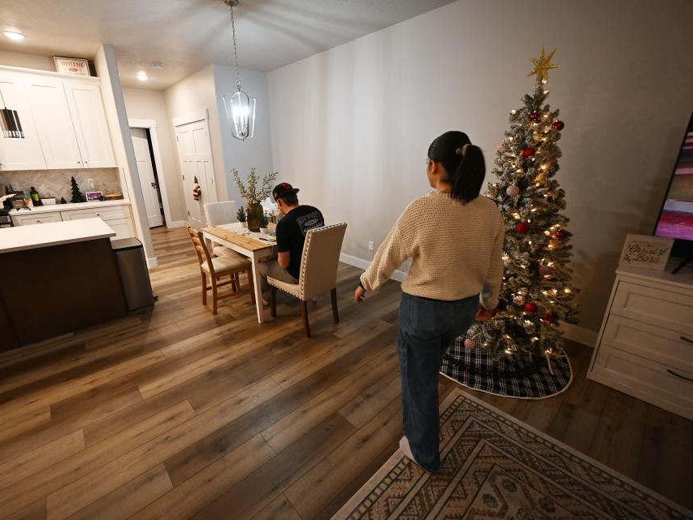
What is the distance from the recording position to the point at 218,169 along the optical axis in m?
4.91

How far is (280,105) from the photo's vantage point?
4762 millimetres

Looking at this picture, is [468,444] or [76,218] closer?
[468,444]

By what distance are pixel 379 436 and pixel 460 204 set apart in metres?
1.35

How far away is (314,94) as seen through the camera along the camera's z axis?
4.22 meters

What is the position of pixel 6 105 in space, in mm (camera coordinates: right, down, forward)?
(-3972, -1804, 3390)

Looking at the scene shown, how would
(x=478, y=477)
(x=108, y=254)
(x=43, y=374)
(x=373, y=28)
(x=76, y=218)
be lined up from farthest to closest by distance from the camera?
(x=76, y=218) → (x=373, y=28) → (x=108, y=254) → (x=43, y=374) → (x=478, y=477)

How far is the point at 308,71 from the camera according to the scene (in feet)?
13.8

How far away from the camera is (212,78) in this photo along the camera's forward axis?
4.34m

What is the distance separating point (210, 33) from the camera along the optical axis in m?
3.25

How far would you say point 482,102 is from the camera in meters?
2.79

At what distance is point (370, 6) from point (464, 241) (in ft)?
8.93

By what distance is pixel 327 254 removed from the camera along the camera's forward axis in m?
2.55

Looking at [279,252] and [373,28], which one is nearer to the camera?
[279,252]

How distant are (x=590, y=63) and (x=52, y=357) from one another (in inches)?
179

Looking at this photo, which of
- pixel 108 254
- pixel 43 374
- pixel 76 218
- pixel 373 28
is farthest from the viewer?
pixel 76 218

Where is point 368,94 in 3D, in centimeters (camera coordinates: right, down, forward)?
(24, -193, 365)

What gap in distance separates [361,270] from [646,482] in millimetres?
3086

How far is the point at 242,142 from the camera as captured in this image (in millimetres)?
4780

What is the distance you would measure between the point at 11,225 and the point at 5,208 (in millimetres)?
237

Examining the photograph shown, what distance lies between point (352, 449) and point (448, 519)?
517 mm

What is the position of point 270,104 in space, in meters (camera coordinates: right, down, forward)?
(-1.23, -2.49, 4.91)

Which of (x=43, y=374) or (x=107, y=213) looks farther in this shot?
(x=107, y=213)
